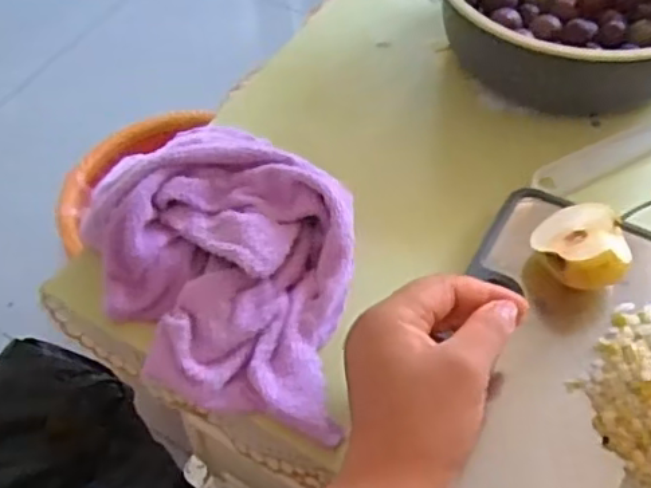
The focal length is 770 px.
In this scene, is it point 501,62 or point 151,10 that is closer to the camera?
point 501,62

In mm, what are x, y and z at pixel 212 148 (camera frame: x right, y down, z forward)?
(-73, -62, 497)

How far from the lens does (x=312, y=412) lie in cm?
42.0

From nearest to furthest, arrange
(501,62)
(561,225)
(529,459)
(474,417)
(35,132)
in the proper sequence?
(474,417), (529,459), (561,225), (501,62), (35,132)

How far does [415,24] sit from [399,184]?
15.5cm

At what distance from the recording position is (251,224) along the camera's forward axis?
46.5 cm

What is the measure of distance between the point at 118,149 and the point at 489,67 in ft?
1.579

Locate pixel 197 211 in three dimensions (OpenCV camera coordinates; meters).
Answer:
(-0.081, -0.021, 0.489)

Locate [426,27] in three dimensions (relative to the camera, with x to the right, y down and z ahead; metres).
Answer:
(0.084, -0.181, 0.644)

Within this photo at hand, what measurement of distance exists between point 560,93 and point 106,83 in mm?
1451

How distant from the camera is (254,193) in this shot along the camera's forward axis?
0.479 metres

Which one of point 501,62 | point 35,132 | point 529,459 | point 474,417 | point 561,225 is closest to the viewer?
point 474,417

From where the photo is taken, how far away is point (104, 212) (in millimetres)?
479

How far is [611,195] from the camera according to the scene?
522 mm

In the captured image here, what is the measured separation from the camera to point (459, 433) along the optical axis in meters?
0.337

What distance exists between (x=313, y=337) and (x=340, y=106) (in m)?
0.230

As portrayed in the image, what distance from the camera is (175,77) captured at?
75.32 inches

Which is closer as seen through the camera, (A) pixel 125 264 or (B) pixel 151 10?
(A) pixel 125 264

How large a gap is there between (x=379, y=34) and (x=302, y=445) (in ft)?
1.210

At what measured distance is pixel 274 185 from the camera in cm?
48.1

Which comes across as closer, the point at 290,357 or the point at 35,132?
the point at 290,357

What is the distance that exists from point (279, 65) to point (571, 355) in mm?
340

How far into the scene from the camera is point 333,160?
0.599m
